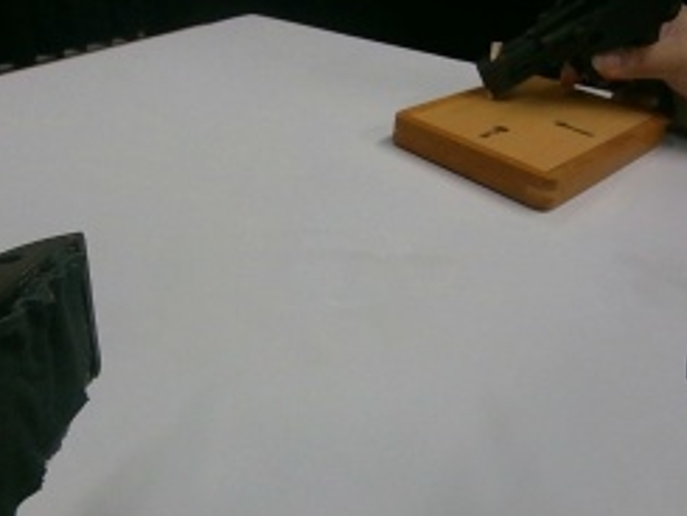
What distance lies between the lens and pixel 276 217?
12.57 inches

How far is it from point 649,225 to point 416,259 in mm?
146

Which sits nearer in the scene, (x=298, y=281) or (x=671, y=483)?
(x=671, y=483)

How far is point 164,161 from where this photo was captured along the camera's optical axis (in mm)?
363

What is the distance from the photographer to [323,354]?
236 millimetres

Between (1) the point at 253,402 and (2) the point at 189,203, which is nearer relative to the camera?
(1) the point at 253,402

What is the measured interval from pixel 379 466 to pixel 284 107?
0.318 meters

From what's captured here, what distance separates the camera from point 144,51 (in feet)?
1.771

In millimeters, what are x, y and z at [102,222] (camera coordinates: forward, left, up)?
(301, 120, 17)

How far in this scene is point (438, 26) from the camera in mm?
669

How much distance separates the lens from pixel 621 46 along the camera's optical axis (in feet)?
1.335

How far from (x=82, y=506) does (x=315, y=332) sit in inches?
4.10

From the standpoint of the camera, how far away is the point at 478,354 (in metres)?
0.243

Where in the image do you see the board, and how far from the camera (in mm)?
[525, 141], 374 mm

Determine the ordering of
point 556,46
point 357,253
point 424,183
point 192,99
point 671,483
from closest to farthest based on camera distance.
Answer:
point 671,483 → point 357,253 → point 424,183 → point 556,46 → point 192,99

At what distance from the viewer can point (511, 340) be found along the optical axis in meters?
0.252

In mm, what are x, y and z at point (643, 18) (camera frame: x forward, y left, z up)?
(391, -195, 156)
